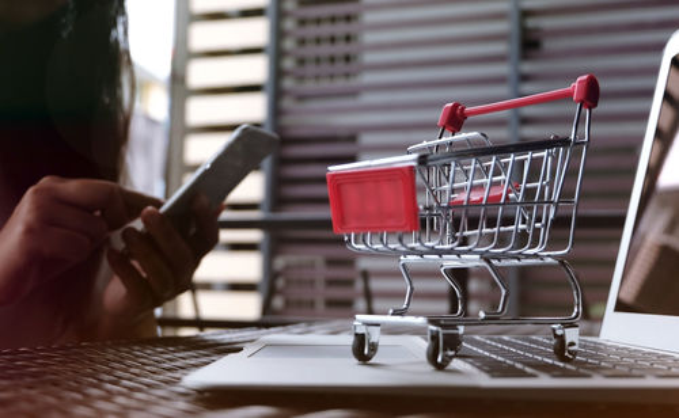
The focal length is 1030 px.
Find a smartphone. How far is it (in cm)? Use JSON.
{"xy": [215, 177], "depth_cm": 65.0}
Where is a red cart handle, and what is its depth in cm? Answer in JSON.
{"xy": [573, 91], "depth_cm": 51.5}
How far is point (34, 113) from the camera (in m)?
0.715
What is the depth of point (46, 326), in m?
0.722
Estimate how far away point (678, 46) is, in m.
0.604
